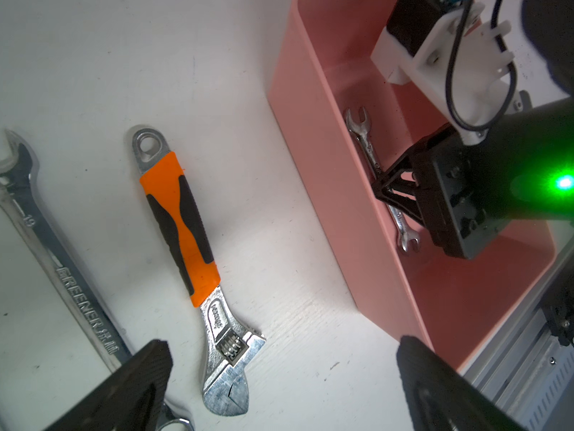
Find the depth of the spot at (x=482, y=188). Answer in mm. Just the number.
152
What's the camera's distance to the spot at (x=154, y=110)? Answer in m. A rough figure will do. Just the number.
0.17
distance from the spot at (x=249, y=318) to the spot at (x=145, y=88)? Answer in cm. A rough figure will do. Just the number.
18
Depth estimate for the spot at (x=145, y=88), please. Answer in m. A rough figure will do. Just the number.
0.17
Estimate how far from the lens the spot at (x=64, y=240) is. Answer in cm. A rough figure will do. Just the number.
15
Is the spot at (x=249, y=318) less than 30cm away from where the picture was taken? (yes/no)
yes
